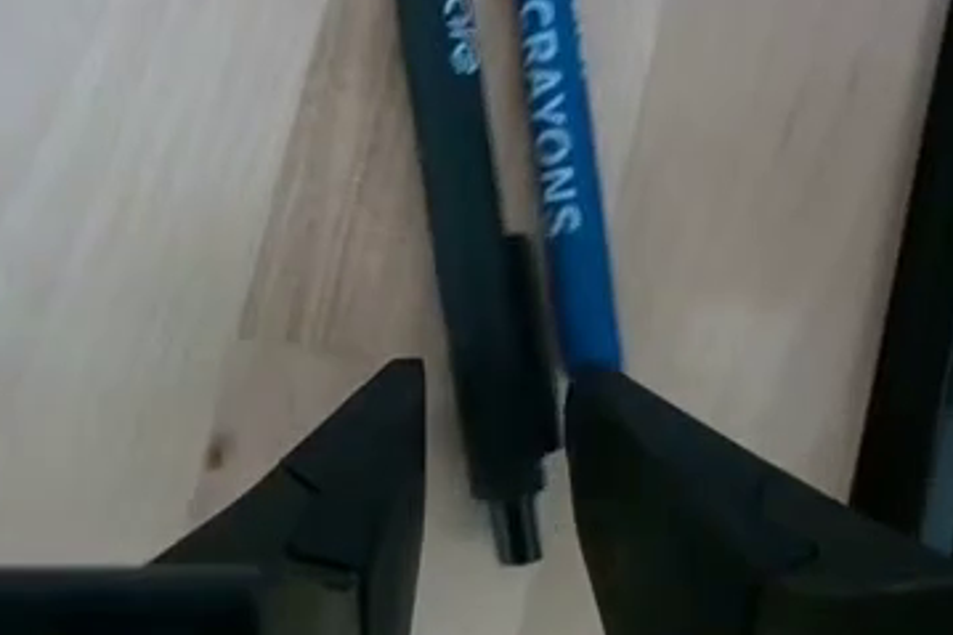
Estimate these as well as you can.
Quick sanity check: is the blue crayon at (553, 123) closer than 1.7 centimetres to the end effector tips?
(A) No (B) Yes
A
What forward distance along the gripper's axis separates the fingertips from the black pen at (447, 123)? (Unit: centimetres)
1.3 centimetres.
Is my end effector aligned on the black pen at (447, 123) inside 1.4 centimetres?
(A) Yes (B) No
B
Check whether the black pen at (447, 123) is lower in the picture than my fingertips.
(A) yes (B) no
B
